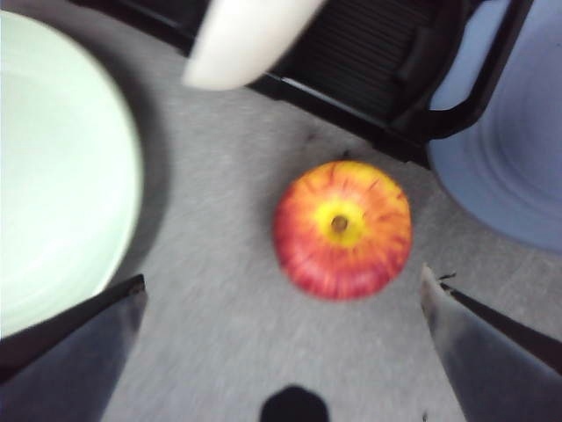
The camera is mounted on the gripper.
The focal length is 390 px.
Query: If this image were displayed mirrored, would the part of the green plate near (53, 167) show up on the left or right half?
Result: Right
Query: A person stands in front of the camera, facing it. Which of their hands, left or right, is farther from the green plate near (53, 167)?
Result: Left
